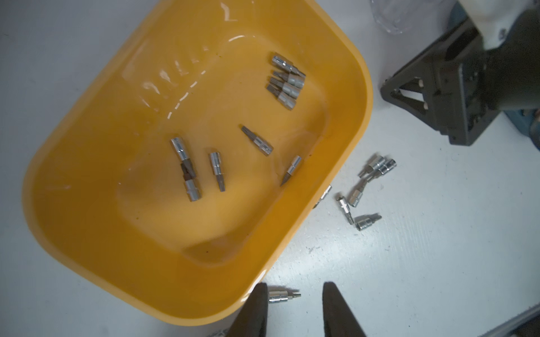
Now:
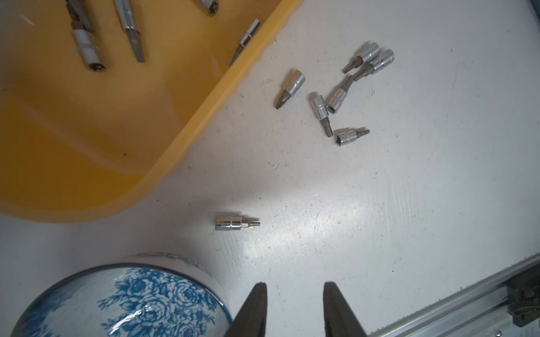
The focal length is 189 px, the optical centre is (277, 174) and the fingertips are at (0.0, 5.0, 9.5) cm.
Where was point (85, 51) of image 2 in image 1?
[191, 193]
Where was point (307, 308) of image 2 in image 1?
out of view
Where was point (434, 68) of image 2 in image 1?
[430, 165]
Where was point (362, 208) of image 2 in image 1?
[380, 275]
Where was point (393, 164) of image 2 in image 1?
[402, 239]
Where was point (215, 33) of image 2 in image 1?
[270, 165]
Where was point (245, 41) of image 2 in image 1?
[290, 170]
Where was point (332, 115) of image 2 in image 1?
[353, 208]
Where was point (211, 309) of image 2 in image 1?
out of view
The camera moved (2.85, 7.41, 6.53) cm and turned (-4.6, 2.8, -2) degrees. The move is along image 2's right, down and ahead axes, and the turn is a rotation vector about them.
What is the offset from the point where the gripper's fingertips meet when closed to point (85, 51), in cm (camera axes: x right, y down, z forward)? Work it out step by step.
Same point in image 1: (191, 193)
Lens distortion: small, but non-square pixels can throw off triangulation
Estimated depth ≈ 12.2 cm
Right of the camera ≈ -12.5 cm
Down from the camera ≈ -7.4 cm
From the fingertips = (right, down, depth) - fingertips = (-12.5, -7.4, 12.2) - (0.0, 5.0, 9.5) = (-12.5, -12.4, 2.7) cm
Between the fingers? no
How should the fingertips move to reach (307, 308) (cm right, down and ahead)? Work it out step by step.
Same point in image 1: out of view, so can't triangulate
Estimated depth ≈ 19.6 cm
Right of the camera ≈ 3.0 cm
Down from the camera ≈ 13.0 cm
From the fingertips = (right, down, depth) - fingertips = (3.0, 13.0, 19.6) - (0.0, 5.0, 9.5) = (3.0, 8.0, 10.1) cm
Between the fingers? no
